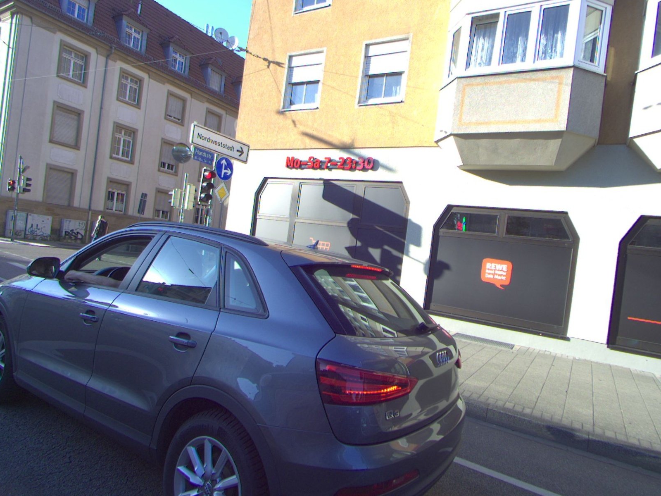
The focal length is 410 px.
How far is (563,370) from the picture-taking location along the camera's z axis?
662cm

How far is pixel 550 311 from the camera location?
813 cm

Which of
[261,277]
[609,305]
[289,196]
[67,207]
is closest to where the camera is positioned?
[261,277]

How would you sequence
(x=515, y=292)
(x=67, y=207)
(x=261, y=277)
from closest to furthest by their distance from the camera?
(x=261, y=277) < (x=515, y=292) < (x=67, y=207)

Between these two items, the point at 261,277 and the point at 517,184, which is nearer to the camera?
the point at 261,277

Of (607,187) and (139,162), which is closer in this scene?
(607,187)

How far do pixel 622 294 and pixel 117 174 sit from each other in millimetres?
27466

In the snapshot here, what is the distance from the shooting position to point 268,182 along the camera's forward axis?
12.2 meters

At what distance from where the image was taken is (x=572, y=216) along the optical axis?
314 inches

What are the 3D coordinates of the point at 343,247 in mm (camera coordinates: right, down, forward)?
(341, -18, 10712)

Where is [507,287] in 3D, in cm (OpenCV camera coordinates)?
(378, 80, 859)

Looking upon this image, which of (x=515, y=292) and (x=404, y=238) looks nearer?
(x=515, y=292)

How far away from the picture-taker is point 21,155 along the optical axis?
879 inches

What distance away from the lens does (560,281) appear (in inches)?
317

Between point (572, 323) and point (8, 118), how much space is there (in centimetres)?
2673

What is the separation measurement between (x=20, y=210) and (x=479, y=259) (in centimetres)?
2411

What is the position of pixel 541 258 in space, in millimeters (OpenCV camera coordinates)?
(4365, 202, 8295)

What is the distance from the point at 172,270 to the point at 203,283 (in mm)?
273

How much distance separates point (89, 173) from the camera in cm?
2515

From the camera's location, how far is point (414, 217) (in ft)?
31.7

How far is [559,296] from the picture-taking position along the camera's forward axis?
26.5 feet

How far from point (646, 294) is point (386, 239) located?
17.5ft

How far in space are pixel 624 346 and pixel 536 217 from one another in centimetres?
285
